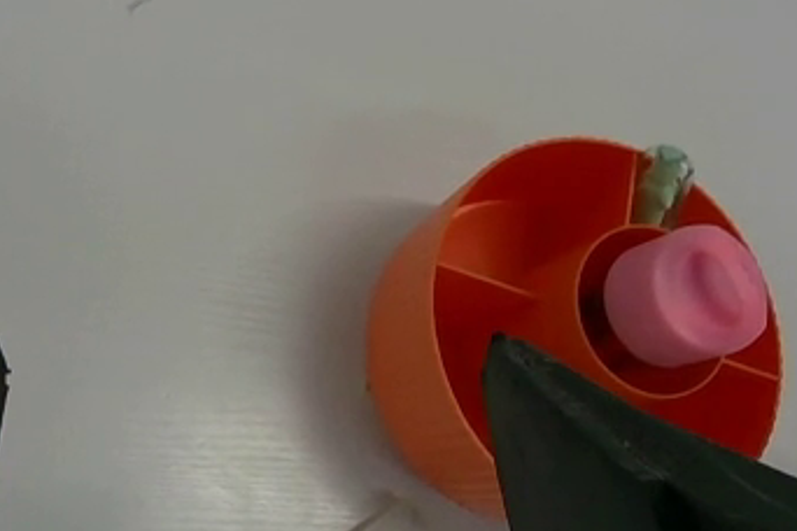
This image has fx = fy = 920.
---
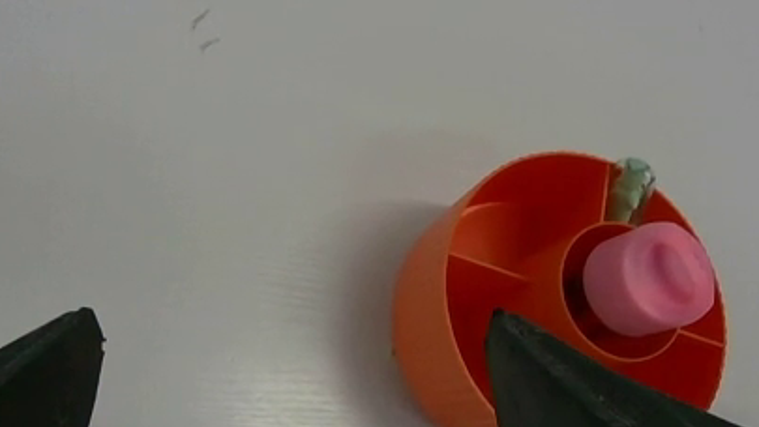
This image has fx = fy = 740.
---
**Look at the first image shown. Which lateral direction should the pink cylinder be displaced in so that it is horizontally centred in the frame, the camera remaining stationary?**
Left

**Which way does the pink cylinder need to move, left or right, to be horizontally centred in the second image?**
Left

